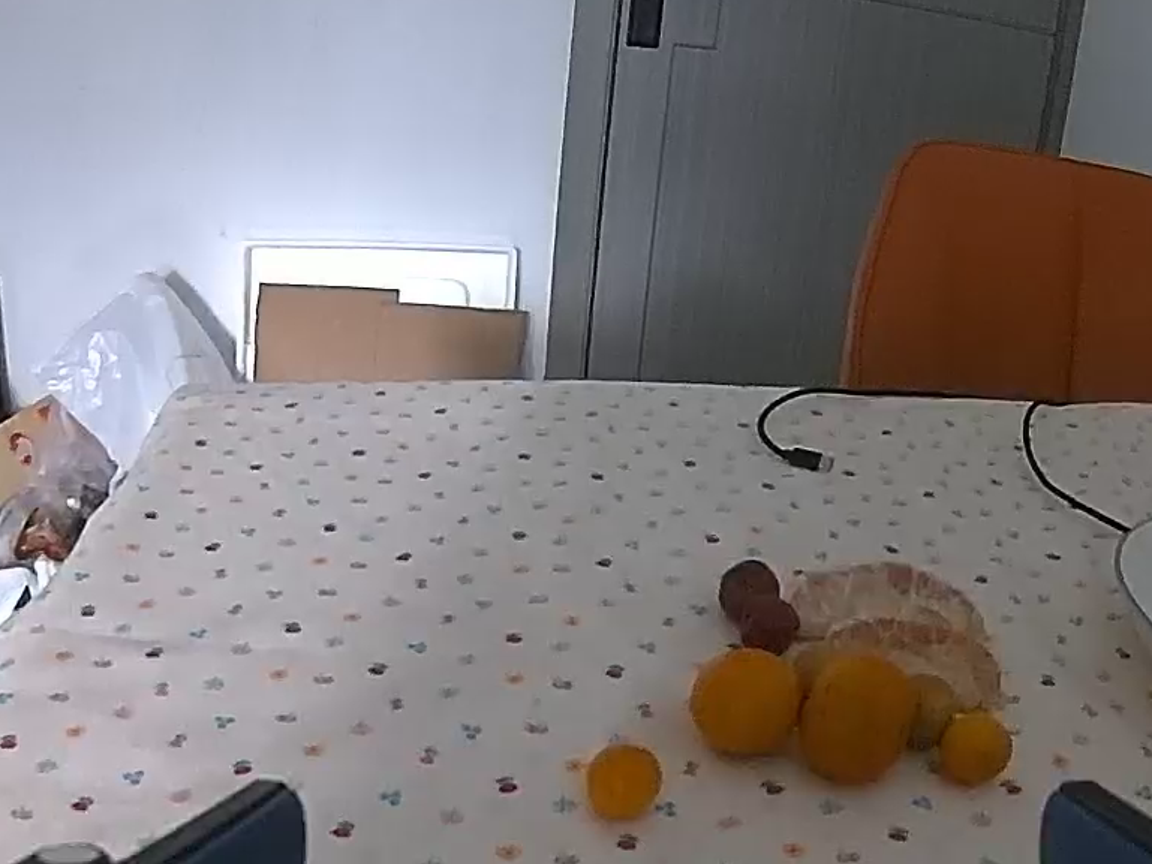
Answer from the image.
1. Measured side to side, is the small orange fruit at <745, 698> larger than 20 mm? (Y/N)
Y
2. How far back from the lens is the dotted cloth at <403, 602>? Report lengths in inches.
Close to 17.8 in.
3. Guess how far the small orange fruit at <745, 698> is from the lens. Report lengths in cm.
Close to 37.4 cm.
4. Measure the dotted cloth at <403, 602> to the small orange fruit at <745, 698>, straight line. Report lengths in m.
approx 0.159 m
